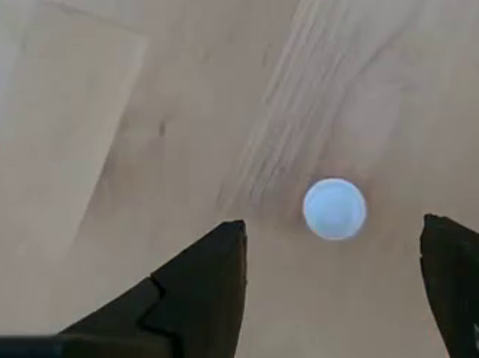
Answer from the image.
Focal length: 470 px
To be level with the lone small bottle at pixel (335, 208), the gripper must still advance 1.5 centimeters.
